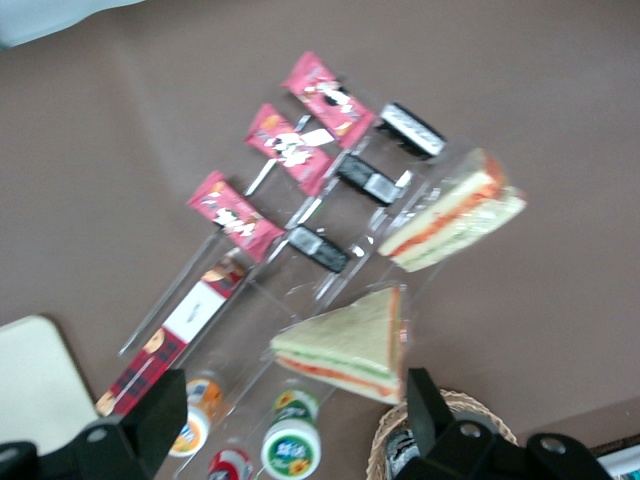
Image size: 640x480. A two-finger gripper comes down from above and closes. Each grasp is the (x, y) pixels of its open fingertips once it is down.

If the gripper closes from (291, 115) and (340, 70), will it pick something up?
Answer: Yes

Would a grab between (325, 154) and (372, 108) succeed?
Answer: No

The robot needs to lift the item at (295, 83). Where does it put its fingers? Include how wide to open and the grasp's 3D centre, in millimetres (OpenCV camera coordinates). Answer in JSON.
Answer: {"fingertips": [[308, 123], [345, 85]], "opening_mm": 71, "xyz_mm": [4, -183, 519]}

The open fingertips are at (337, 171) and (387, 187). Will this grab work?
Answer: No

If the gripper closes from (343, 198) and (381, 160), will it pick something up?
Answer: Yes

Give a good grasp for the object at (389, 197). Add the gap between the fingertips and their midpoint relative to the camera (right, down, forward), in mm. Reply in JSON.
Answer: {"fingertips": [[352, 199], [375, 160]], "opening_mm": 53, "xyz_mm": [46, -70, 453]}

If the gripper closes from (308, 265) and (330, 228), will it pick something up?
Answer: Yes

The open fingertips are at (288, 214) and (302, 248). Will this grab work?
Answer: No

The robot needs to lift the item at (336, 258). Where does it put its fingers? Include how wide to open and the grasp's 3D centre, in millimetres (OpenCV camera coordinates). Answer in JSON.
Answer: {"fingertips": [[305, 263], [329, 228]], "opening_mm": 51, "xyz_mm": [-8, 6, 461]}

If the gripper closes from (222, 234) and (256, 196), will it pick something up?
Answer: Yes

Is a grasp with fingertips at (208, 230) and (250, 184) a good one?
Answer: Yes

